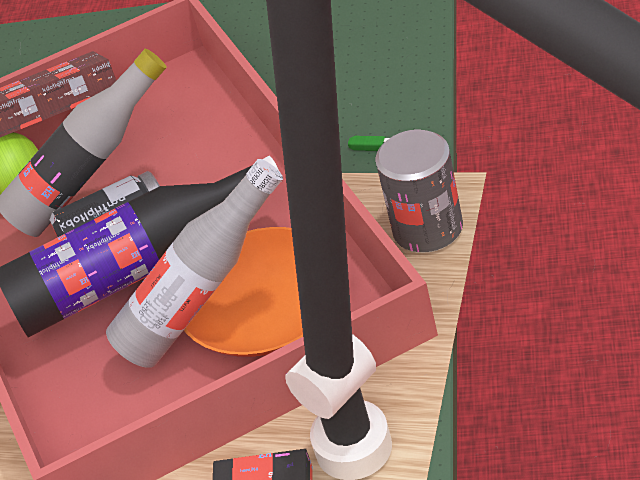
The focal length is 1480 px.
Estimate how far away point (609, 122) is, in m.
2.703
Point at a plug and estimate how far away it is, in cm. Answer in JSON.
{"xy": [366, 143], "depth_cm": 164.3}
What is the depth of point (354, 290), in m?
1.499
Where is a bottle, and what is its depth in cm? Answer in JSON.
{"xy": [76, 149], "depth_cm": 154.4}
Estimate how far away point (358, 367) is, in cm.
126.6
